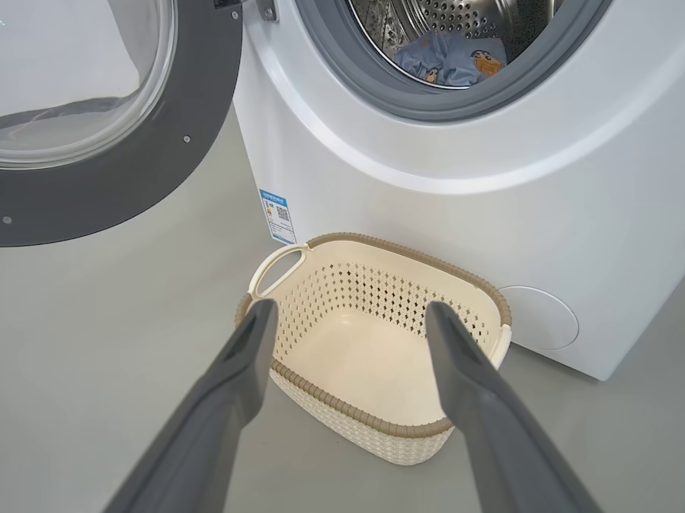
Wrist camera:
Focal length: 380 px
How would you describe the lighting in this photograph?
The scene is evenly and brightly lit.
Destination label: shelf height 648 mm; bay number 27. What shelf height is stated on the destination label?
648 mm
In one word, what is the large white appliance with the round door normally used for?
Washing
What is the distance between the camera and the spot at pixel (92, 400), in centimeters?
about 47.9cm
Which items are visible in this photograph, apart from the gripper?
A front-loading washing machine with its door open, a piece of blue fabric inside its drum, and a cream basket with a brown rim are visible.
